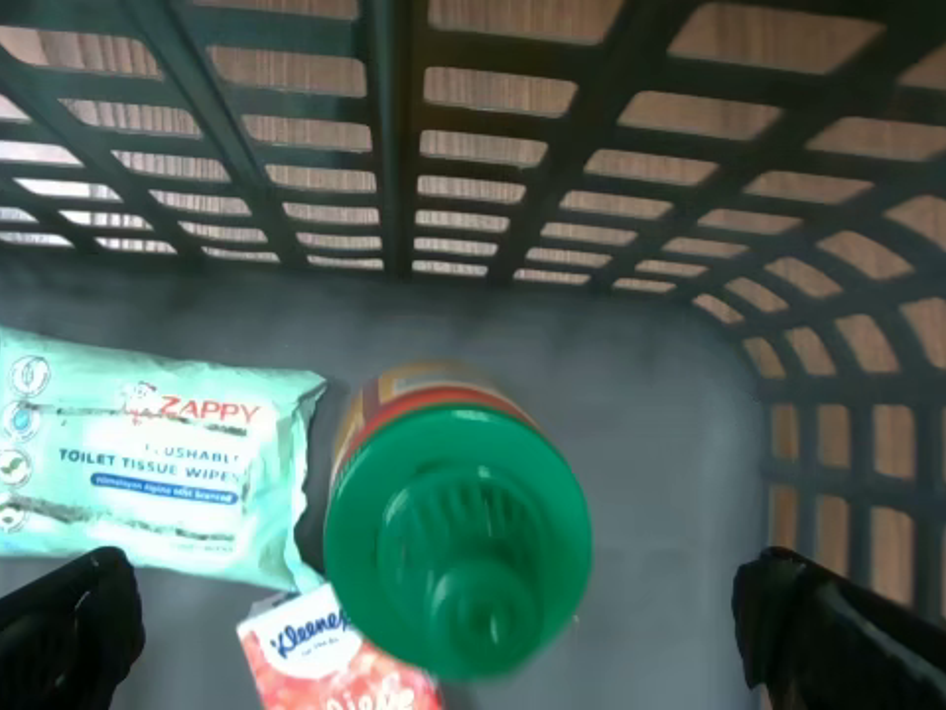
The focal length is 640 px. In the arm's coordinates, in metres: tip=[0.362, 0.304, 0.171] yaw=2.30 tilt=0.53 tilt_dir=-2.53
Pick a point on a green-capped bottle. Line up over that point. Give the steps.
Green-capped bottle: at (456, 537)
Spot straight below the gripper: (441, 582)
Gap right in the image ~ 0.001 m
Gap up in the image ~ 0.010 m
Image right, in the arm's axes = (cos(yaw), sin(yaw)) = (cos(2.30), sin(2.30)) = (-0.666, 0.746)
Image up, in the arm's axes = (-sin(yaw), cos(yaw)) = (-0.746, -0.666)
Move = gap right * image right + gap up * image up = 0.001 * (-0.666, 0.746) + 0.010 * (-0.746, -0.666) = (-0.008, -0.006) m
Goal = tip + move = (0.362, 0.304) + (-0.008, -0.006) = (0.354, 0.298) m
Length of the move = sqrt((-0.008)**2 + (-0.006)**2) = 0.010 m
Already lined up (within 0.02 m)? 0.010 < 0.02, so yes
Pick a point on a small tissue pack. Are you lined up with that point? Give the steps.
Small tissue pack: at (332, 667)
Spot straight below the gripper: (441, 582)
Gap right in the image ~ -0.028 m
Gap up in the image ~ -0.063 m
Image right, in the arm's axes = (cos(yaw), sin(yaw)) = (cos(2.30), sin(2.30)) = (-0.666, 0.746)
Image up, in the arm's axes = (-sin(yaw), cos(yaw)) = (-0.746, -0.666)
Move = gap right * image right + gap up * image up = -0.028 * (-0.666, 0.746) + (-0.063) * (-0.746, -0.666) = (0.066, 0.021) m
Goal = tip + move = (0.362, 0.304) + (0.066, 0.021) = (0.428, 0.325) m
Length of the move = sqrt(0.066**2 + 0.021**2) = 0.069 m
Lined up (within 0.02 m)? 0.069 >= 0.02, so no
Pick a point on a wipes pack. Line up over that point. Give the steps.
Wipes pack: at (131, 464)
Spot straight below the gripper: (441, 582)
Gap right in the image ~ -0.095 m
Gap up in the image ~ 0.005 m
Image right, in the arm's axes = (cos(yaw), sin(yaw)) = (cos(2.30), sin(2.30)) = (-0.666, 0.746)
Image up, in the arm's axes = (-sin(yaw), cos(yaw)) = (-0.746, -0.666)
Move = gap right * image right + gap up * image up = -0.095 * (-0.666, 0.746) + 0.005 * (-0.746, -0.666) = (0.060, -0.074) m
Goal = tip + move = (0.362, 0.304) + (0.060, -0.074) = (0.422, 0.230) m
Length of the move = sqrt(0.060**2 + (-0.074)**2) = 0.095 m
Already lined up (within 0.02 m)? 0.095 >= 0.02, so no
